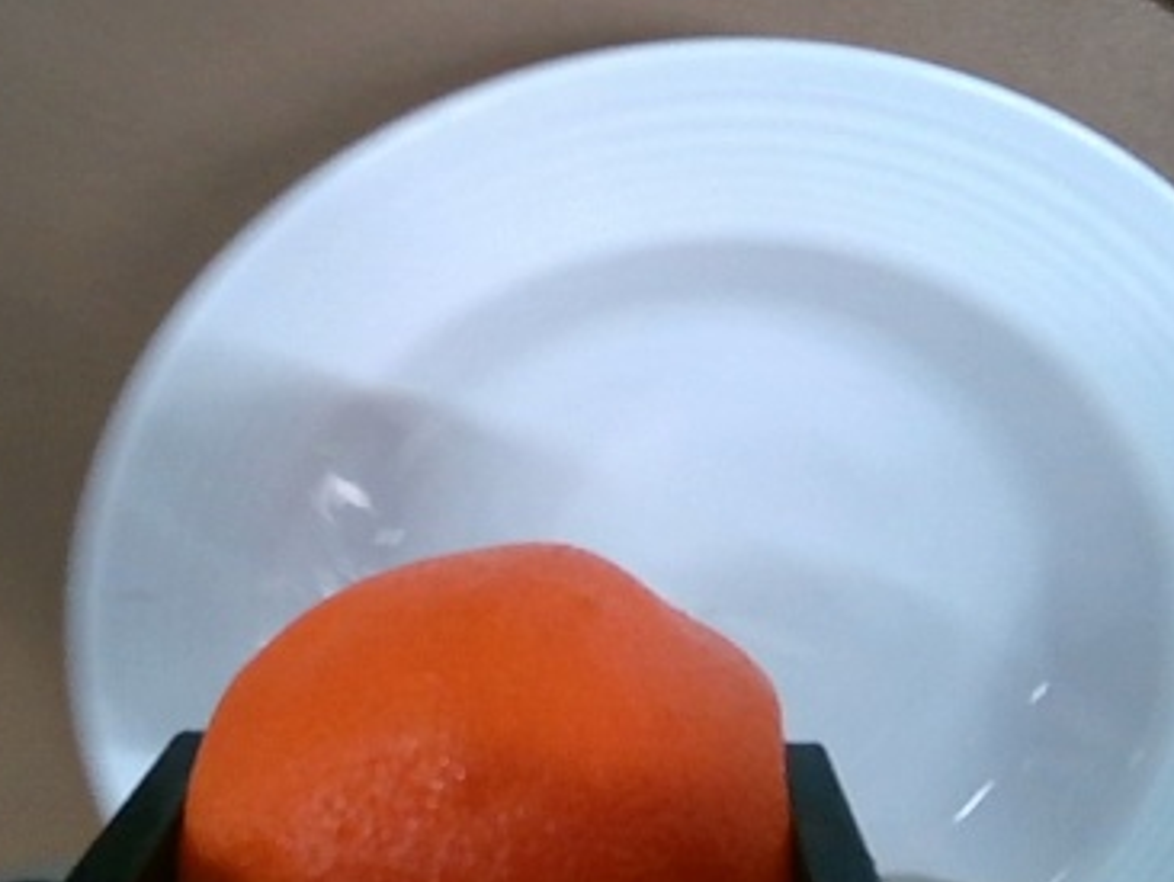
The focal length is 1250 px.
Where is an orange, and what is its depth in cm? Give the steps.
Location: (485, 819)
Endpoints: (184, 833), (790, 833)
Apparent size = 790 - 184 = 606 px
True size ≈ 6.3 cm
Distance = focal length * true size / apparent size = 1250 * 6.3 / 606 = 13.0 cm
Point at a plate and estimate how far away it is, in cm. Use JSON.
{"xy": [819, 335], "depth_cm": 21.1}
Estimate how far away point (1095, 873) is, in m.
0.239
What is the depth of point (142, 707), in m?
0.217
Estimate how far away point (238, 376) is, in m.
0.198
